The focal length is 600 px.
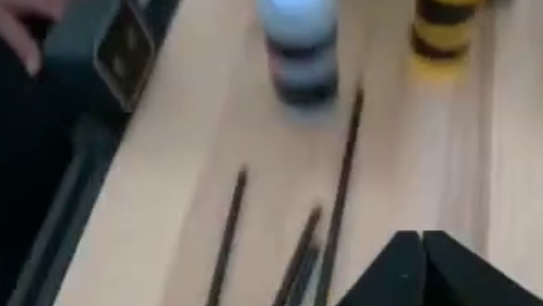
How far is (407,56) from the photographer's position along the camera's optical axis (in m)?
0.323

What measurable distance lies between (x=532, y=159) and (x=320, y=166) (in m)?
0.105

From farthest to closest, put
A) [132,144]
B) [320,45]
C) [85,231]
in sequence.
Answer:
[132,144]
[85,231]
[320,45]

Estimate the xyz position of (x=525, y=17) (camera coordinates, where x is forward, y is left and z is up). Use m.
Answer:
(0.329, -0.146, 0.078)

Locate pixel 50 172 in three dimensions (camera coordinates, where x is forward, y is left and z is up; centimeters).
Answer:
(33.3, 11.3, -1.0)

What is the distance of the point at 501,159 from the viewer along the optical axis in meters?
0.283

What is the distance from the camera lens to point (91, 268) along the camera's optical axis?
0.912 feet

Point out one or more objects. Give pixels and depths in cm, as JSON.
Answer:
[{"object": "brushes", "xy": [292, 279], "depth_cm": 26.4}]

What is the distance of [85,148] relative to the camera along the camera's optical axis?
1.024ft

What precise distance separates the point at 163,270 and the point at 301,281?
61mm

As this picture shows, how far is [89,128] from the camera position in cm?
31.6

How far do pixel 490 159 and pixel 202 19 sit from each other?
180 mm

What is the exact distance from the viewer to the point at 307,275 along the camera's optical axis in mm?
264

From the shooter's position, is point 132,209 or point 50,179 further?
point 50,179

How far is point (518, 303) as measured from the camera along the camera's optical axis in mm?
71

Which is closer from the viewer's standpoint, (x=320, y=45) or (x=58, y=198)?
(x=320, y=45)

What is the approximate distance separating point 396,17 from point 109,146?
170 mm

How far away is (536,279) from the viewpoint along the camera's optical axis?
0.250 metres
